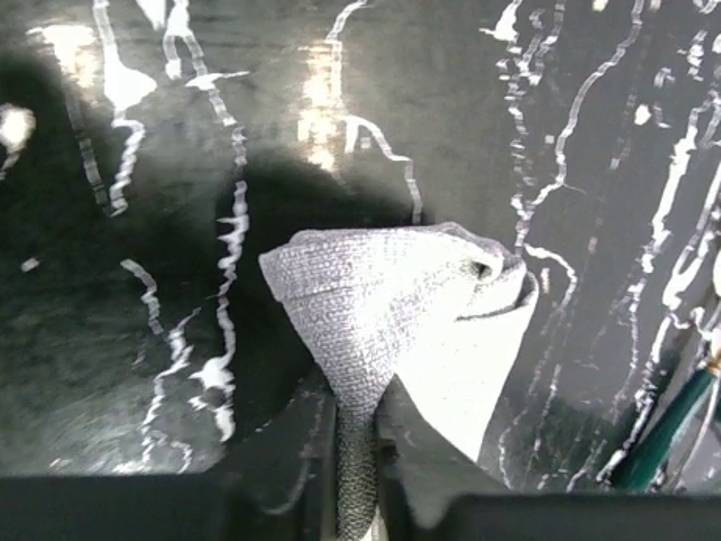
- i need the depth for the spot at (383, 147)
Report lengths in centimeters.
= 15.3
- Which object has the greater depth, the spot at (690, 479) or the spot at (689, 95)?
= spot at (690, 479)
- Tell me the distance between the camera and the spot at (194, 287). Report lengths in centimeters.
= 13.9
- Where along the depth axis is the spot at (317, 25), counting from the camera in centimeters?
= 13.2
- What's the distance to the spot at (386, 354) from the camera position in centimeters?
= 13.3
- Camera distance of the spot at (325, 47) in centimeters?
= 13.5
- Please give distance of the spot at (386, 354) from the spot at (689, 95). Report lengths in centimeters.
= 16.5
